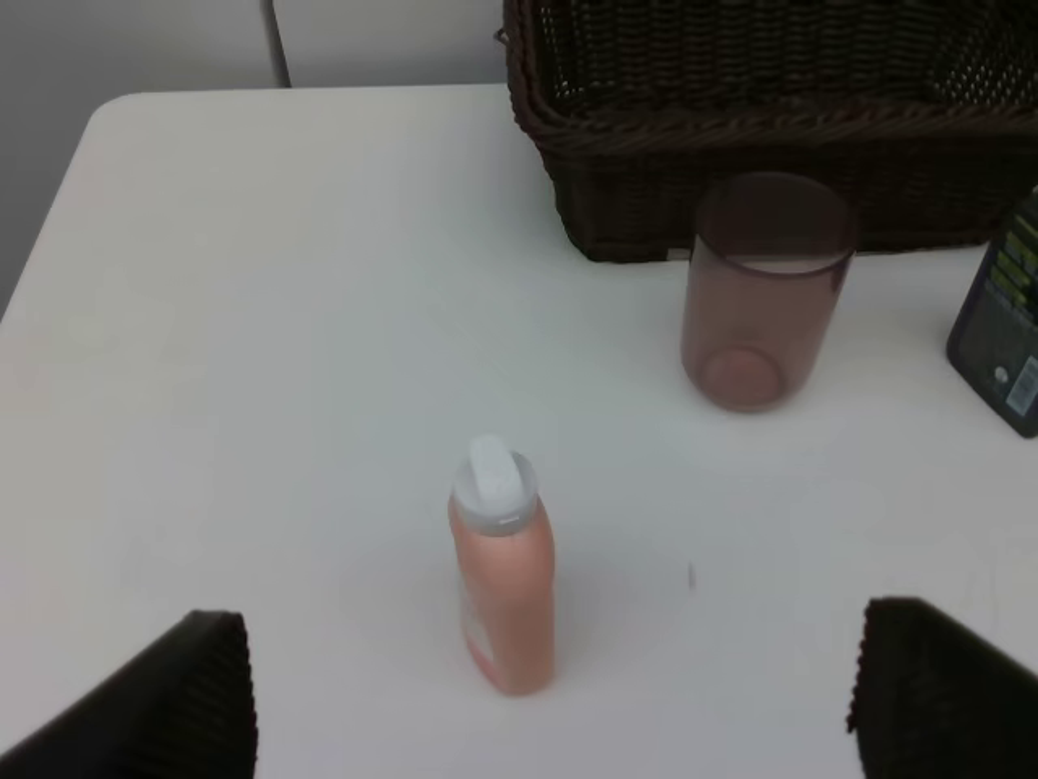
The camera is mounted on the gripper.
> Estimate the camera's range to the pink bottle @ (x=498, y=520).
1. 56.1 cm
2. 31.1 cm
3. 17.3 cm
2
> To pick up the pink bottle @ (x=498, y=520), how wide is it across?
1. 0.6 cm
2. 3.2 cm
3. 1.8 cm
4. 1.0 cm
2
